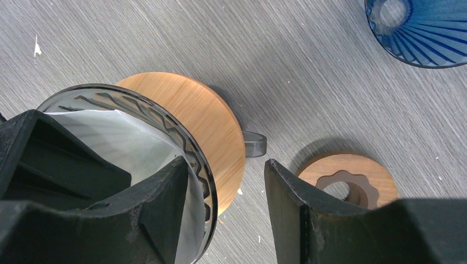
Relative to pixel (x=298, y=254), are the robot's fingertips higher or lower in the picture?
higher
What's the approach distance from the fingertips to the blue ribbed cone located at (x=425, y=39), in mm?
84 millimeters
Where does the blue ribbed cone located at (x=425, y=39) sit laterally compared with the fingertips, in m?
right: 0.148 meters
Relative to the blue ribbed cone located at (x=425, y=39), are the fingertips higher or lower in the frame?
lower
